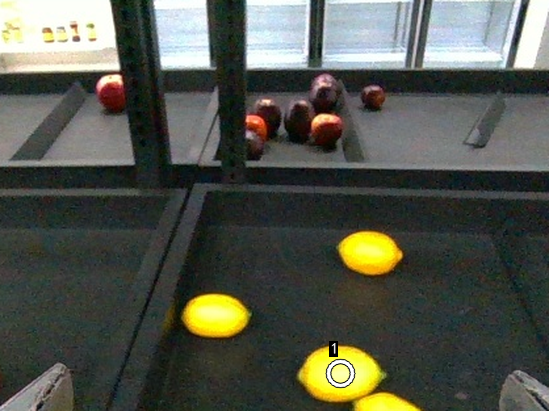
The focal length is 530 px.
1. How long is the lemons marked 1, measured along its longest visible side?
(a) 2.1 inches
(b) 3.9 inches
b
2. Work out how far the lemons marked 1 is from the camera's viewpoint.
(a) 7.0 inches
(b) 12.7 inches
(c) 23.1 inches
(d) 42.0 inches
c
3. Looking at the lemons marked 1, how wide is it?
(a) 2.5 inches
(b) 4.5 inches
a
